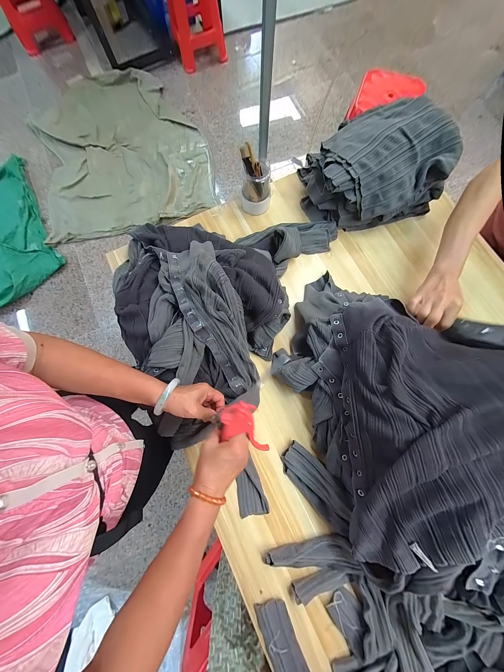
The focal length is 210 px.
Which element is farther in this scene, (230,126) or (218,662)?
(230,126)

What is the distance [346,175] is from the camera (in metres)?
0.50

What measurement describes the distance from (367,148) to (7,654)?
872mm

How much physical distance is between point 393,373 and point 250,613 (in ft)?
1.89

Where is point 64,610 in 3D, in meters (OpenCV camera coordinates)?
(-0.173, 0.253, 0.196)

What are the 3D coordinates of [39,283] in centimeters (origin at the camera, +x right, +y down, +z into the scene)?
(-129.8, -32.4, 129.7)

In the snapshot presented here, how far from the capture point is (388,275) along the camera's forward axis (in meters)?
0.61

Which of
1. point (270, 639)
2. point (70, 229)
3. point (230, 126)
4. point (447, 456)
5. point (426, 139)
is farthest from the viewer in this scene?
point (230, 126)

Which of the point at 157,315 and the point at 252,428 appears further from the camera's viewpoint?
the point at 157,315

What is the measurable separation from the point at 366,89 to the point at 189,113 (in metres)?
1.27

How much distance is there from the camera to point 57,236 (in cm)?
136.3

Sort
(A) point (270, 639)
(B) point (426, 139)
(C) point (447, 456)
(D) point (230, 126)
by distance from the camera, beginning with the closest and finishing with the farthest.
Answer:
1. (C) point (447, 456)
2. (A) point (270, 639)
3. (B) point (426, 139)
4. (D) point (230, 126)

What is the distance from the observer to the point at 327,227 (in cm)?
59.4

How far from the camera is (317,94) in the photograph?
5.431 ft

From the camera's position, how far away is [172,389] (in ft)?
1.22

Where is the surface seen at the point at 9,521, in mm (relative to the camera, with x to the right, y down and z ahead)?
(-202, 154, 176)

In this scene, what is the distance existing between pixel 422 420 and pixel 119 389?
505 millimetres

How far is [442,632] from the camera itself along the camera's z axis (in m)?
0.40

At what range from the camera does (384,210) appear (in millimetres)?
548

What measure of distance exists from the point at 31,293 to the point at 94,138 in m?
1.08

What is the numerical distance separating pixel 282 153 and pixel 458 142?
144.4 centimetres

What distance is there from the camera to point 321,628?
16.95 inches
